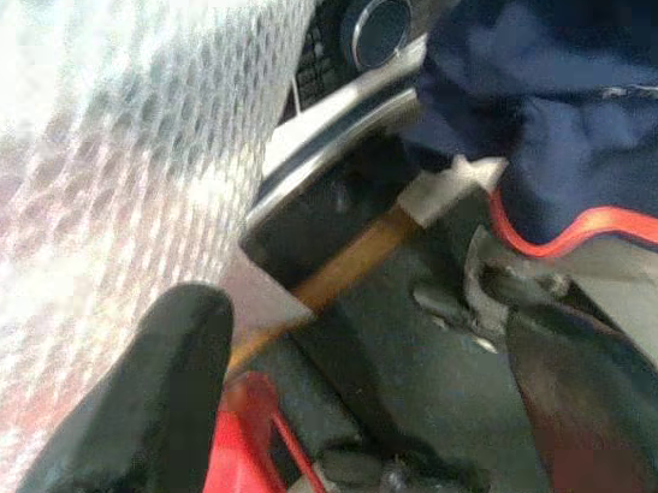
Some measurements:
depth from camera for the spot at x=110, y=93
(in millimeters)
113 mm
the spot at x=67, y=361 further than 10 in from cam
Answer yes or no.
no
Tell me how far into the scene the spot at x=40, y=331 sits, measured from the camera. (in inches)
5.0 in
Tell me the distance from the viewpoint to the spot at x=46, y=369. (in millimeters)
136 mm
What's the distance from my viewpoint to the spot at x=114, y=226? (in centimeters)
13.5 cm
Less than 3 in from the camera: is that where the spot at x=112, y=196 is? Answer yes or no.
no
